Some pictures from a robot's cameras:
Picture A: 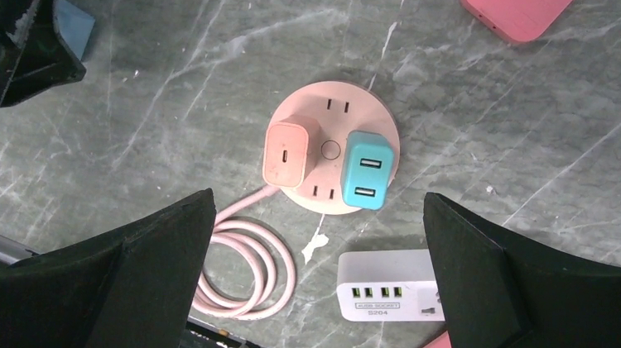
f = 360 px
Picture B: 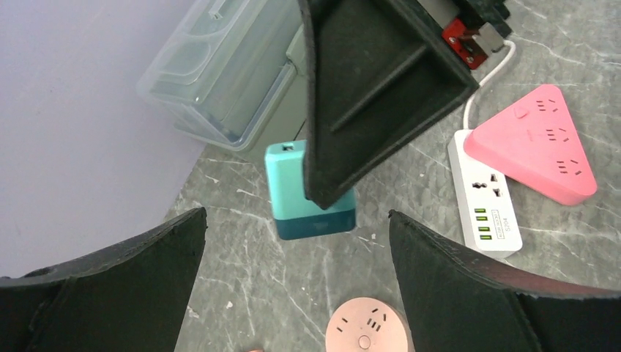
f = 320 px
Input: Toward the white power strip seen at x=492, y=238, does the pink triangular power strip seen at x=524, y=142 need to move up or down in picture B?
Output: down
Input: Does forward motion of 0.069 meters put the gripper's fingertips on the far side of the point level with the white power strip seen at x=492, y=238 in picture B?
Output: no
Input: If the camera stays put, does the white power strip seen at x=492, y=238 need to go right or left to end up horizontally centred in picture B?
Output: left
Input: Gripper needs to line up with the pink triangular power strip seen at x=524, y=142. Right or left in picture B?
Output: right
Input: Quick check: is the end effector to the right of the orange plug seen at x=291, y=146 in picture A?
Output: yes
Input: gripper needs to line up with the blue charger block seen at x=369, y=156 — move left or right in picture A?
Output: right
